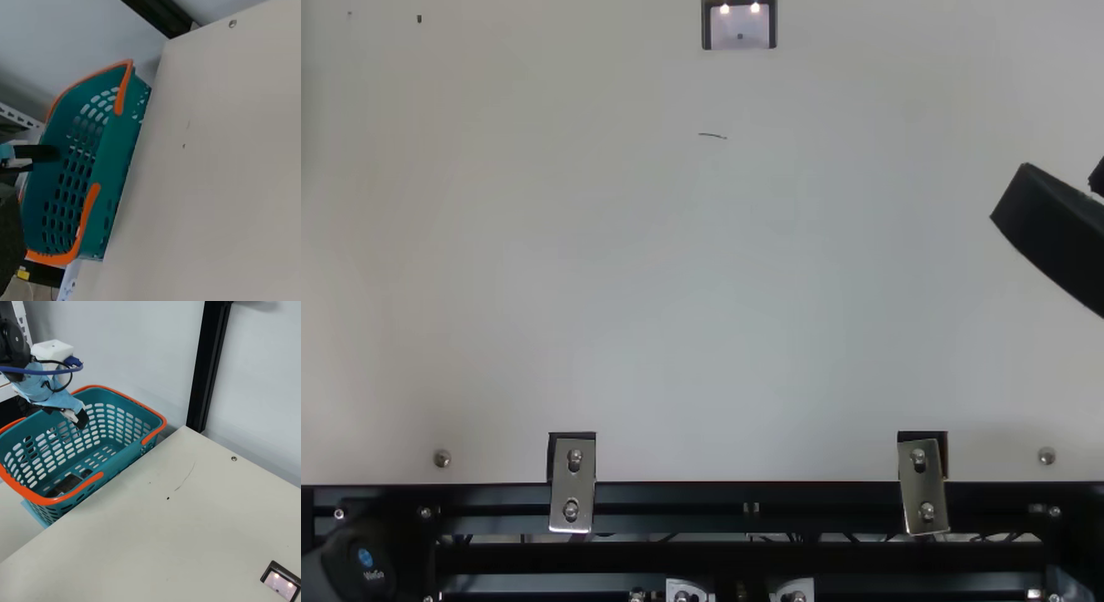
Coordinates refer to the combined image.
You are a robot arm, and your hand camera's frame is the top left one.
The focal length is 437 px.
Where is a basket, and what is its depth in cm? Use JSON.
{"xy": [121, 163], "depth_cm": 74.4}
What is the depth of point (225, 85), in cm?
64.3
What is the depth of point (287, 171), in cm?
51.2
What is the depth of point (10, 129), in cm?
142.3
